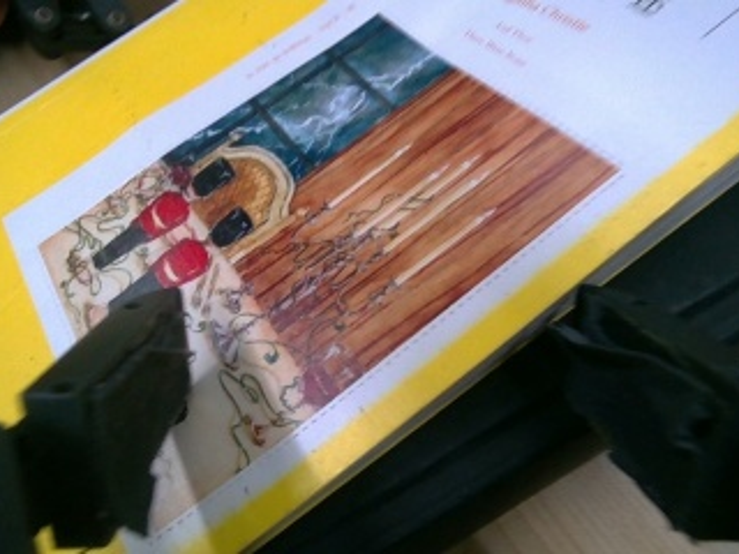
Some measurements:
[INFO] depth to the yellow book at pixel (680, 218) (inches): 3.9
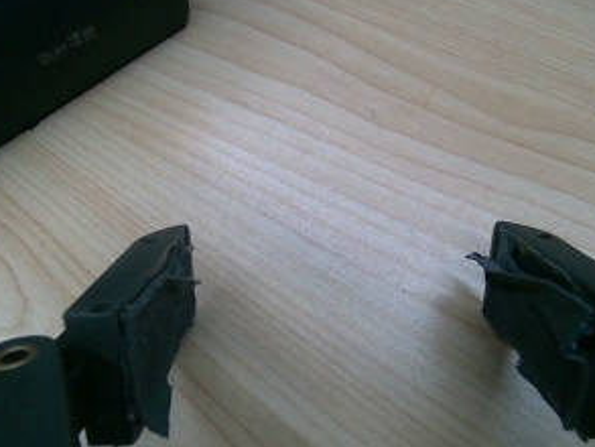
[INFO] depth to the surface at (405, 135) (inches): 5.1
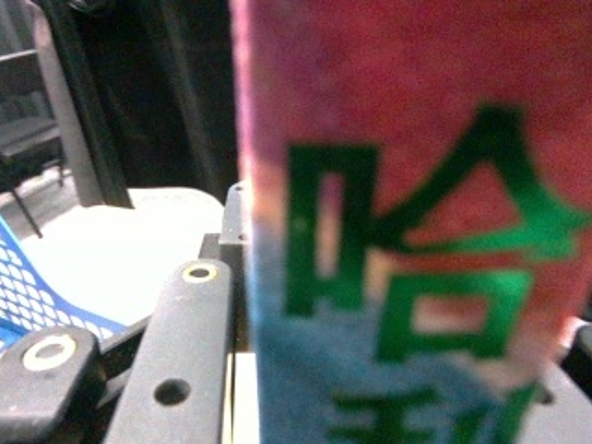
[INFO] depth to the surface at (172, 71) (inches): 50.9
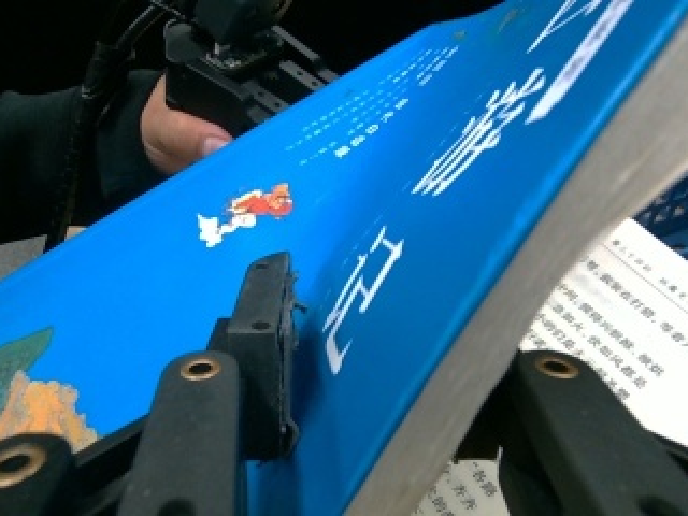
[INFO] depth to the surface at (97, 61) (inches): 10.3
